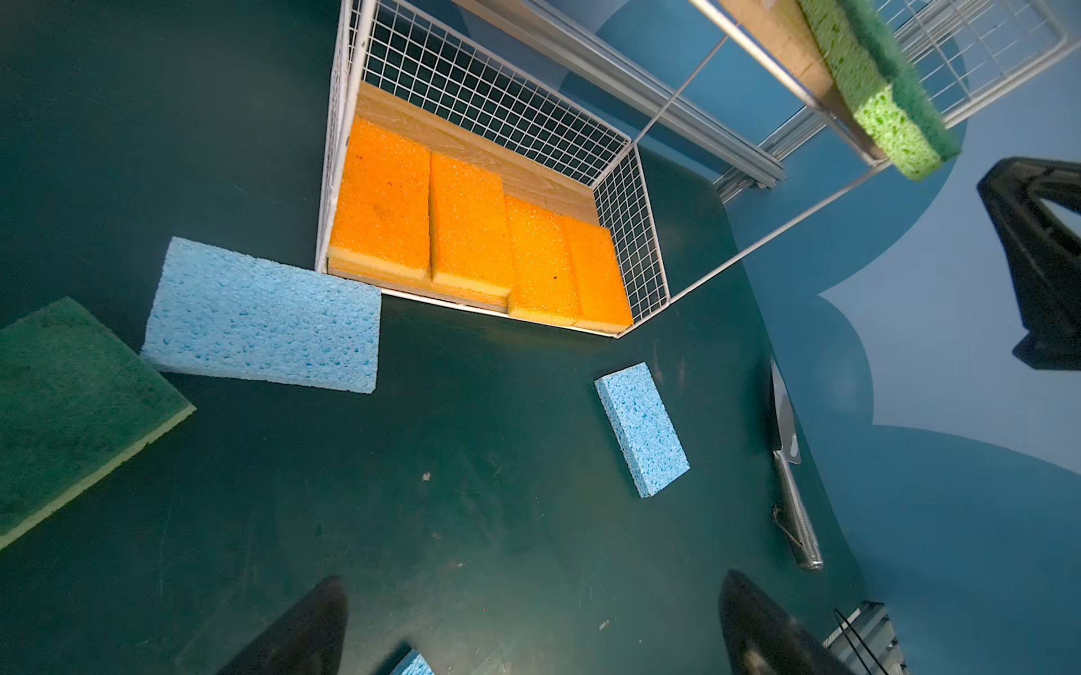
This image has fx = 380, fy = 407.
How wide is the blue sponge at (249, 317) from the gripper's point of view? Approx. 0.072 metres.
